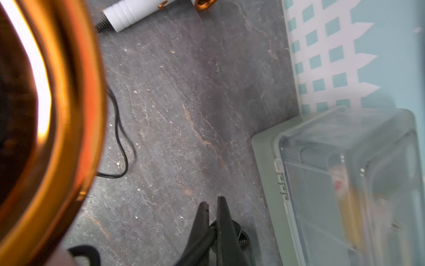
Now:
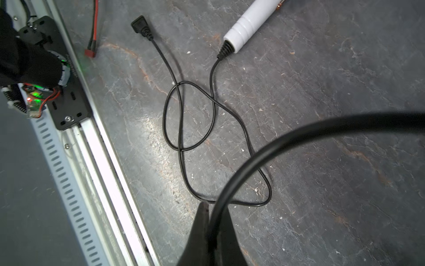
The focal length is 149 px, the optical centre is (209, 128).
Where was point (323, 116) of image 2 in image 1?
[188, 109]
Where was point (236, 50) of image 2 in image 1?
[116, 30]
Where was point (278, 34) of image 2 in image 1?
[162, 31]
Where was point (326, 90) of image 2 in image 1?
[193, 90]
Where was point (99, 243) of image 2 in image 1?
out of view
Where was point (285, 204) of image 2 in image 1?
[144, 178]
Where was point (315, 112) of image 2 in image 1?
[182, 104]
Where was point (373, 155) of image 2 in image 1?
[218, 145]
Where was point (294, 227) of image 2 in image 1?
[149, 198]
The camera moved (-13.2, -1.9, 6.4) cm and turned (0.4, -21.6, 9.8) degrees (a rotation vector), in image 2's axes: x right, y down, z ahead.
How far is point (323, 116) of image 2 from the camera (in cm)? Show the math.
In image 1: (188, 109)
Lens distortion: small
With the camera's turn undone = (188, 109) rotated by (-0.4, 21.6, -9.8) degrees = (242, 109)
Disparity in x = 242 − 323 = -81 px
Pixels from centre = 242 − 209 = 33 px
Depth = (focal length × move right − pixels from centre × move ahead) ÷ disparity = (149 × (-13.2) − 33 × 6.4) ÷ (-81) = (-1966.8 − 211.2) ÷ (-81) = -2178 ÷ (-81) = 26.9 cm
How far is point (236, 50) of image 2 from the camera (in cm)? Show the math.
In image 1: (116, 30)
Lens distortion: small, but non-square pixels can throw off triangulation
Depth ≈ 25.7 cm
